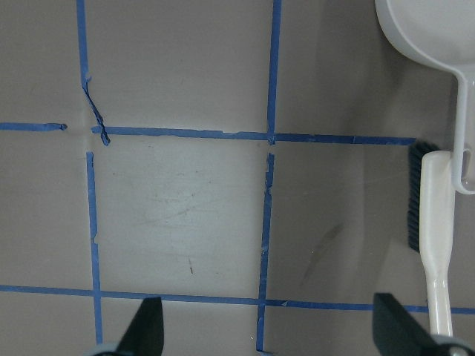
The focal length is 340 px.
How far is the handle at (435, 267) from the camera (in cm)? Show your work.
Actual size ≈ 22.0 cm
Edges: (434, 333), (438, 151)
Apparent size = √((438 - 434)² + (333 - 151)²) = 182 px
Distance = focal length · actual size / apparent size = 340 · 22.0 / 182 = 41.1 cm
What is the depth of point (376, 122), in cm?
43.8
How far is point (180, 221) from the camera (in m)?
0.475
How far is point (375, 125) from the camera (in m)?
0.439
